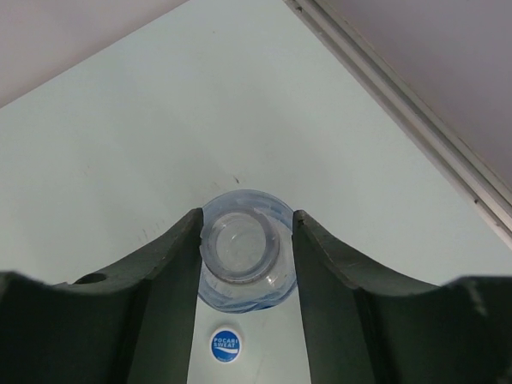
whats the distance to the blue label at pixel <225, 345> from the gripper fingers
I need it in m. 0.184 meters.
